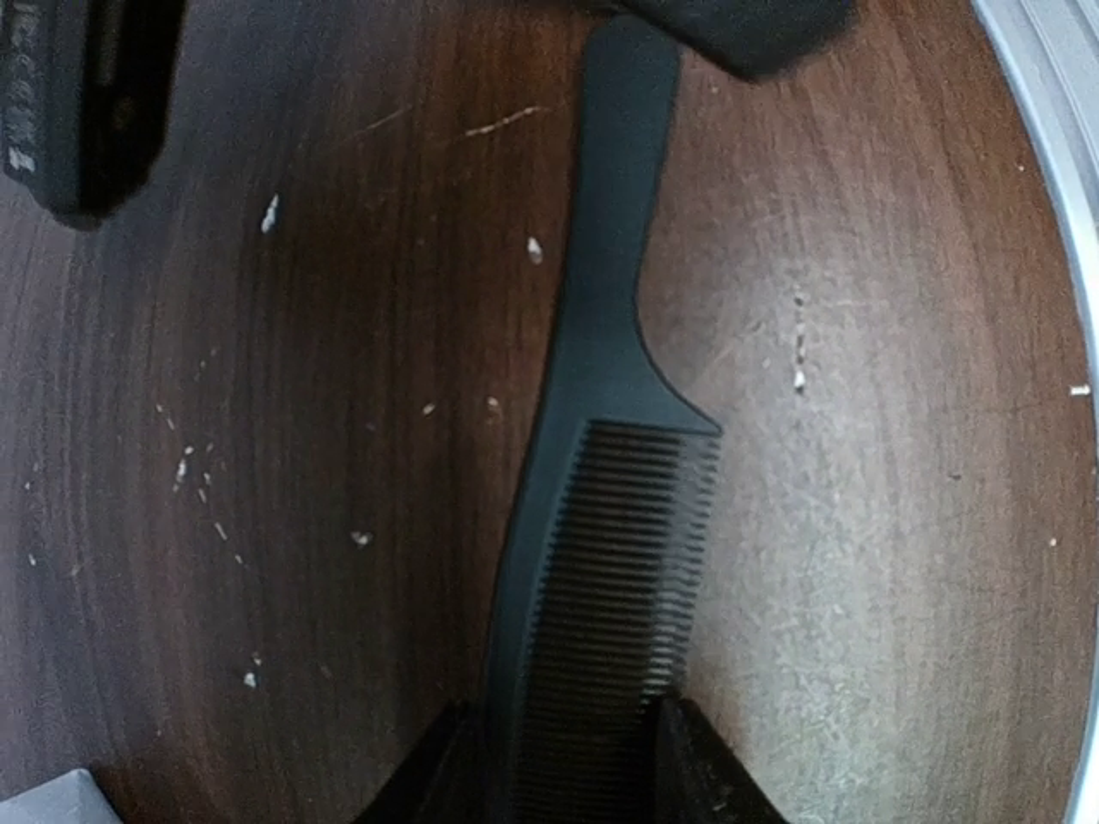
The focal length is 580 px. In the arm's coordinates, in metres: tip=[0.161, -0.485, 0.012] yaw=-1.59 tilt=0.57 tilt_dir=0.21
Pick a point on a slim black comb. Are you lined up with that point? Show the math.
Slim black comb: at (601, 570)
Going straight down, the gripper lands at: (573, 722)
Gap right in the image ~ 0.004 m
Gap up in the image ~ 0.029 m
Image right, in the arm's axes = (cos(yaw), sin(yaw)) = (cos(-1.59), sin(-1.59)) = (-0.019, -1.000)
Image up, in the arm's axes = (-sin(yaw), cos(yaw)) = (1.000, -0.019)
Move = gap right * image right + gap up * image up = 0.004 * (-0.019, -1.000) + 0.029 * (1.000, -0.019) = (0.029, -0.005) m
New position = tip + move = (0.161, -0.485) + (0.029, -0.005) = (0.190, -0.490) m
Length of the move = sqrt(0.029**2 + (-0.005)**2) = 0.029 m
Lined up (within 0.02 m)? 0.029 >= 0.02, so no
